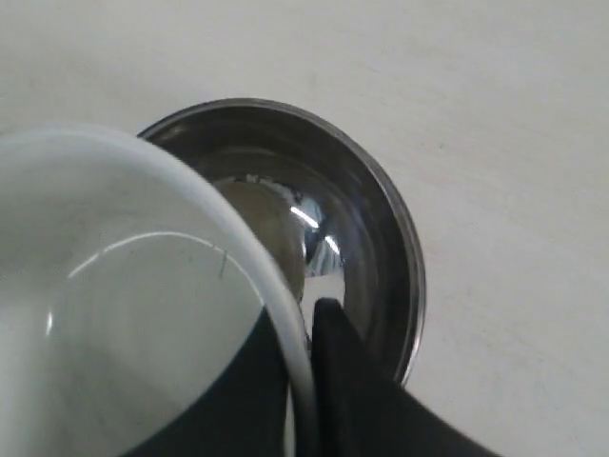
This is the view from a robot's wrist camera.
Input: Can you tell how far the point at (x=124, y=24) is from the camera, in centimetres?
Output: 31.0 centimetres
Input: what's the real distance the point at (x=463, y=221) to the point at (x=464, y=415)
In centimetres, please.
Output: 8.6 centimetres
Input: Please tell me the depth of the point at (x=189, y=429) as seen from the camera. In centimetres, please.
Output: 6.5 centimetres
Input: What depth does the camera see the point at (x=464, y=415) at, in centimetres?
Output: 20.8 centimetres
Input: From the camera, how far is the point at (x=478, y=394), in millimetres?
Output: 207 millimetres
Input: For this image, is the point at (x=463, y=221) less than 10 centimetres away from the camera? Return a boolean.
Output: False
